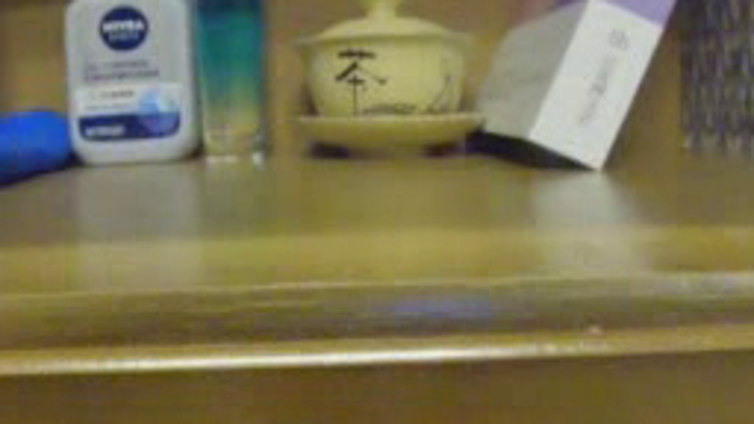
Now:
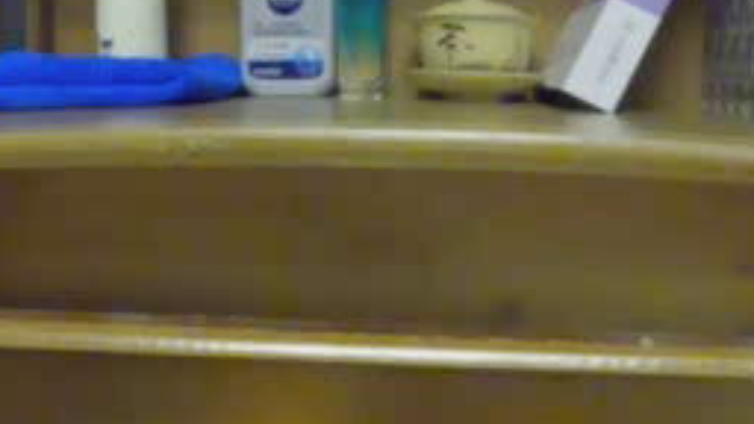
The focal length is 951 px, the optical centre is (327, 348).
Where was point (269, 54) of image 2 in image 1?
[106, 106]
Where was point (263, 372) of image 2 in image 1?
moved
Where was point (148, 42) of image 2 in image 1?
out of view
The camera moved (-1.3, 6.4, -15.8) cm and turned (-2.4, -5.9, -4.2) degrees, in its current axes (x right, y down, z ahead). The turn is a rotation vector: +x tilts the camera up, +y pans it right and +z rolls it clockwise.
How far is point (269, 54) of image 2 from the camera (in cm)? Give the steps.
Match in image 1: (106, 106)
Lens distortion: too large to triangulate
Depth ≈ 59.6 cm
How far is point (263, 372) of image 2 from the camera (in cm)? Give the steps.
Match in image 1: it moved, so can't triangulate
Depth ≈ 12.7 cm
